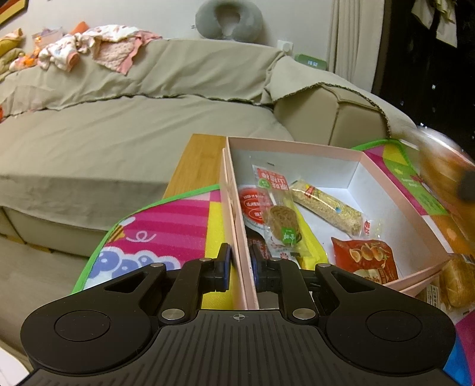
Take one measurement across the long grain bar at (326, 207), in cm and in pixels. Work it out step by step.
Actual size ≈ 3.0 cm
Endpoints: (320, 218), (333, 196)
Size in pixels = √((333 - 320)² + (218 - 196)²) = 26 px
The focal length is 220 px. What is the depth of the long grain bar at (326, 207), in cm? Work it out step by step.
Distance = focal length × actual size / size in pixels = 220 × 3.0 / 26 = 25.4 cm
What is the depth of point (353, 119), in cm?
40.1
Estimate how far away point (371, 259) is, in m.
0.177
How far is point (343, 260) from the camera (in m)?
0.179
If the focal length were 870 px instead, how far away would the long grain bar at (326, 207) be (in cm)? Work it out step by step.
Distance = focal length × actual size / size in pixels = 870 × 3.0 / 26 = 100.4 cm
